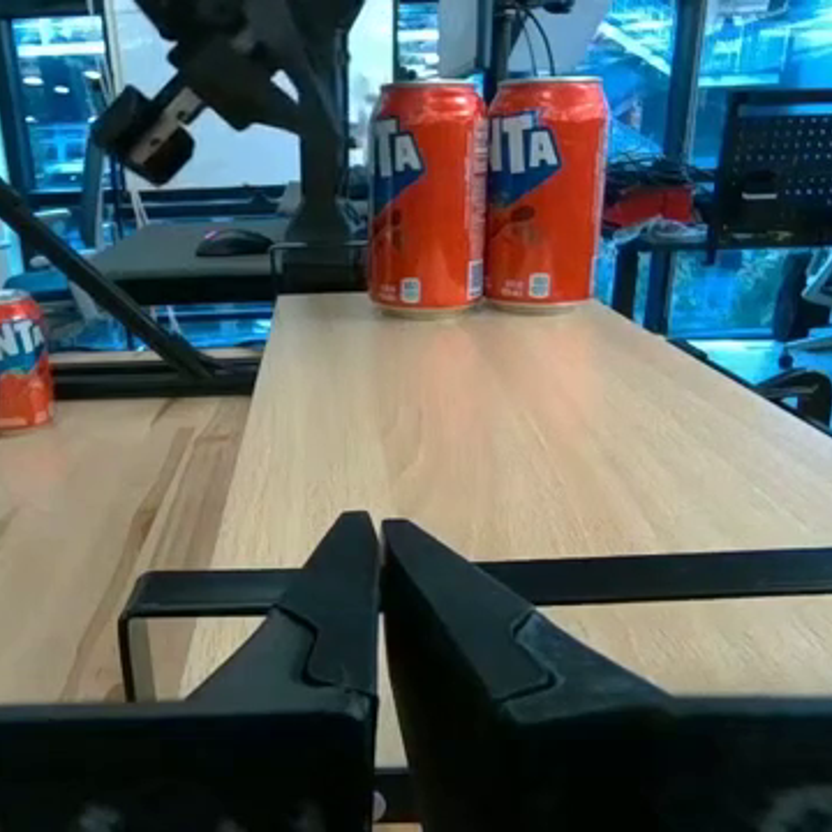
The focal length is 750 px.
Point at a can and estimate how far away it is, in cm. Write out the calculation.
Location: (546, 142)
Opposite edges: (542, 311), (550, 80)
Size in the image = √((550 - 542)² + (311 - 80)²) = 231 px
True size ≈ 12.0 cm
Distance from the camera = focal length · true size / size in the image = 750 · 12.0 / 231 = 39.0 cm
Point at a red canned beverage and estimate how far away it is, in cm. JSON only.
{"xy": [8, 357], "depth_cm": 67.3}
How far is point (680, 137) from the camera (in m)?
3.084
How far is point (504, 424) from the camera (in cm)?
26.6
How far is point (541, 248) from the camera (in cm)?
40.8
